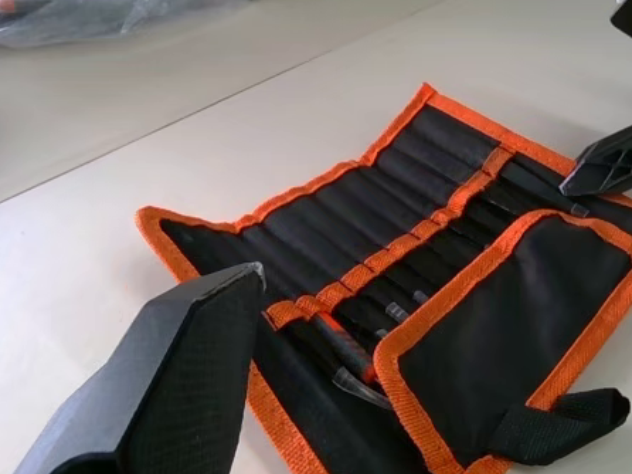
The scene depth at the black strap at pixel column 530, row 436 is 19.7 centimetres.
Measured across, the black strap at pixel column 530, row 436 comes to 1.8 centimetres.
At full length, the black strap at pixel column 530, row 436 measures close to 5.3 centimetres.
The z-distance from the camera to the tool roll at pixel column 445, row 291 is 24.6 centimetres.
